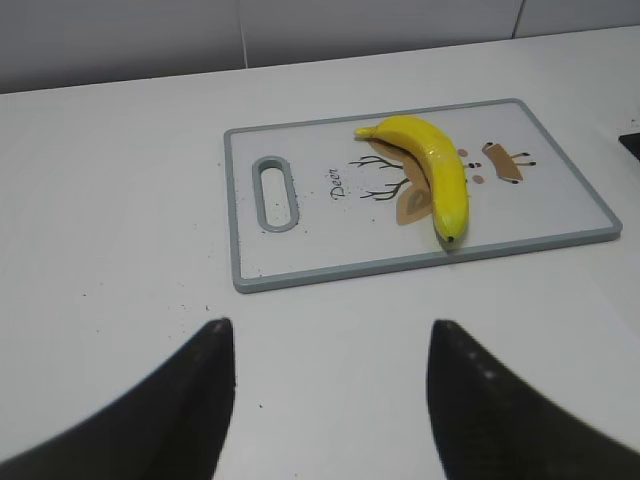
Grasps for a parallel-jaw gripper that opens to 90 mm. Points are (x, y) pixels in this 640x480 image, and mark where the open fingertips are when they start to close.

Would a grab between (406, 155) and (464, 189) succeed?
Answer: No

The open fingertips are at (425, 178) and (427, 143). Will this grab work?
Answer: No

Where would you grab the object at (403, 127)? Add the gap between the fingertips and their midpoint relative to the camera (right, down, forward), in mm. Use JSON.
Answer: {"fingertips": [[403, 181], [464, 161]], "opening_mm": 75, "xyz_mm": [116, -56, 511]}

